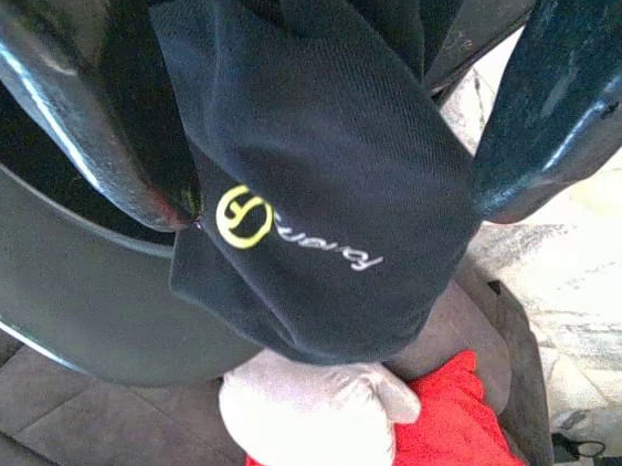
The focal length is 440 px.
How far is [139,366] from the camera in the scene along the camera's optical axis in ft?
1.08

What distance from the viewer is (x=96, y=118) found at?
61mm

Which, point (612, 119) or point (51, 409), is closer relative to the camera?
point (612, 119)

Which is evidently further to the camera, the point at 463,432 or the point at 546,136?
the point at 463,432

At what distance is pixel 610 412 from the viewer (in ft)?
3.80

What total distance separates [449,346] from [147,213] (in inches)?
26.23

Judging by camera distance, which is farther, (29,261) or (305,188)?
(29,261)

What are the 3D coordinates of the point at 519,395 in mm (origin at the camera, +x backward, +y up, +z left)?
(-802, -299, -384)

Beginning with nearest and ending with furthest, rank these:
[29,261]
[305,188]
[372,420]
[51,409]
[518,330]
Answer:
[305,188] → [29,261] → [372,420] → [51,409] → [518,330]

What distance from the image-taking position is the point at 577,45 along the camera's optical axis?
6.3cm

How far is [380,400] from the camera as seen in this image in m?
0.60

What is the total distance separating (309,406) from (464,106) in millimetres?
562

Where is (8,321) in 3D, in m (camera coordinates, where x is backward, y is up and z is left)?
(-0.311, -0.063, 0.216)

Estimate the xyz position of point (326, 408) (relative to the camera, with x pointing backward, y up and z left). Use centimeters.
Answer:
(-56.2, -22.4, -1.9)

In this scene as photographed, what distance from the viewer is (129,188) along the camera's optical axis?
0.07 meters

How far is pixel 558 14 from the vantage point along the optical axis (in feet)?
0.22

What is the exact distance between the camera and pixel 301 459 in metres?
0.58

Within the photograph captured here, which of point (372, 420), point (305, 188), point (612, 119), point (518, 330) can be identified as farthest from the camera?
point (518, 330)

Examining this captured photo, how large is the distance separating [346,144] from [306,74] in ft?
0.07

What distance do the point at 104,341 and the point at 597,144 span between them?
0.34m

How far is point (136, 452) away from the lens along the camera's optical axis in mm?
768

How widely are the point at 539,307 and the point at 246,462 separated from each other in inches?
28.56

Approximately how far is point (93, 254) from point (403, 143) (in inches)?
10.72
